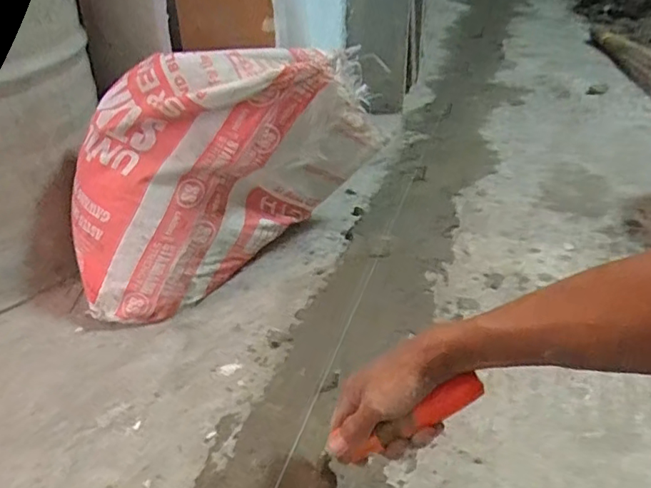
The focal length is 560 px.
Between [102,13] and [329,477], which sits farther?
[102,13]

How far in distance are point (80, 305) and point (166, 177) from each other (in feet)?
0.803

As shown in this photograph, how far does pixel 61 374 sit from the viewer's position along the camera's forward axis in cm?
69.6

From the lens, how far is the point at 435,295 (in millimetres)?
815

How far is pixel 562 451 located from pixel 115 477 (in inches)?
18.64

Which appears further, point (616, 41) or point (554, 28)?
point (554, 28)

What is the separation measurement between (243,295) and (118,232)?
0.194 metres

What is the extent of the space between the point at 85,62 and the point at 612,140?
1.079m

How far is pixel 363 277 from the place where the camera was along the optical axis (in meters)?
0.834

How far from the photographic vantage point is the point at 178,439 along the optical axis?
616mm

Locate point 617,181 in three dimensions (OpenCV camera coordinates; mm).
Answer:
(558, -119, 1069)

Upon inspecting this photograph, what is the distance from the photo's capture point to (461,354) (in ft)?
1.385

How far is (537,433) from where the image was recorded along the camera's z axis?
24.46 inches

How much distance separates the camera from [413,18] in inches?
49.56

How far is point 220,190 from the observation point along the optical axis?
75.3cm

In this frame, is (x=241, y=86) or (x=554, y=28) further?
(x=554, y=28)

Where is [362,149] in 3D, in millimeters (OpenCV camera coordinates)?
(56, -144, 853)

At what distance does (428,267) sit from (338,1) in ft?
2.111

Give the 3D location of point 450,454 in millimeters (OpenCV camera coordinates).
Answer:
(133, 225, 595)

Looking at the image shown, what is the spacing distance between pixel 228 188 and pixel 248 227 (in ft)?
0.218

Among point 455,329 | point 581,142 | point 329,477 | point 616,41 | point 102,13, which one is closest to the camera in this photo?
point 455,329

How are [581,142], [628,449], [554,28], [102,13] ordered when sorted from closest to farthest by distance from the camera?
[628,449]
[102,13]
[581,142]
[554,28]

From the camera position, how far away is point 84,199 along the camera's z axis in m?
0.735
